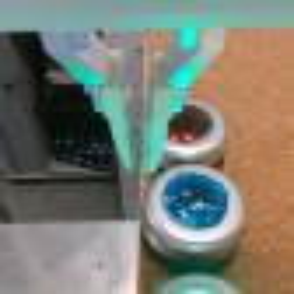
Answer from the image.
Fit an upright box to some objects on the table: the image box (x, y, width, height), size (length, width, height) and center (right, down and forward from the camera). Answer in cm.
- silver tin with blue top: [144, 164, 101, 102], [6.4, 6.4, 4.3], [3.1, 4.9, 25.1] cm

